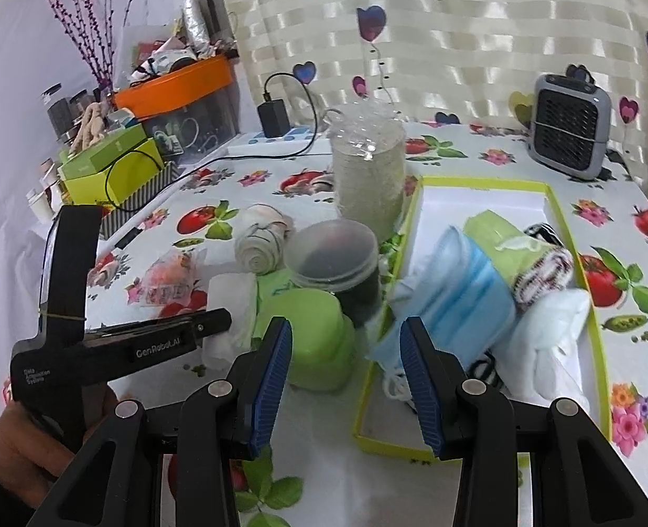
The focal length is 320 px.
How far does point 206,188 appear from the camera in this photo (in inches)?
20.67

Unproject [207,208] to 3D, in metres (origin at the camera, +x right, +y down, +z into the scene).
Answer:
(-0.178, -0.082, 0.464)

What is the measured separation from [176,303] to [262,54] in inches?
21.66

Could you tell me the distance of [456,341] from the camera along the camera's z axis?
0.165m

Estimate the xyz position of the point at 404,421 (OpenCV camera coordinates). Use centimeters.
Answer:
(5.0, 10.2, 18.5)

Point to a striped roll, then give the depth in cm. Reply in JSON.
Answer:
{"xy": [544, 265], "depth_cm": 17.5}

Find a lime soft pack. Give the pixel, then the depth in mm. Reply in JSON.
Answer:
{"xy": [319, 344], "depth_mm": 179}

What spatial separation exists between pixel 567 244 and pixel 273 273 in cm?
27.9

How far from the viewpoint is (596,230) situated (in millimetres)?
259

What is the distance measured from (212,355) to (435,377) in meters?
0.206

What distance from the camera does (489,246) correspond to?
0.222 meters

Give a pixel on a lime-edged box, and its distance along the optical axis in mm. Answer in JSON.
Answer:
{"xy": [602, 365], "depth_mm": 138}

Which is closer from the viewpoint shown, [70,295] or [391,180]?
[70,295]

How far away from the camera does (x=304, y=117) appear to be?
64.0 cm

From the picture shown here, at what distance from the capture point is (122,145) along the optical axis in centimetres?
53.4

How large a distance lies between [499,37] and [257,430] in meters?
0.581

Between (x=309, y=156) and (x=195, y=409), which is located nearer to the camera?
(x=195, y=409)

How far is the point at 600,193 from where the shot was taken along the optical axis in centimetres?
30.2

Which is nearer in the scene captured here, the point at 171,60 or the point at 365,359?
the point at 365,359

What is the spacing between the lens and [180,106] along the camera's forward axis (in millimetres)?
559

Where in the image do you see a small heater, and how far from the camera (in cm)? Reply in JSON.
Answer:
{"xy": [570, 129], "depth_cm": 30.1}
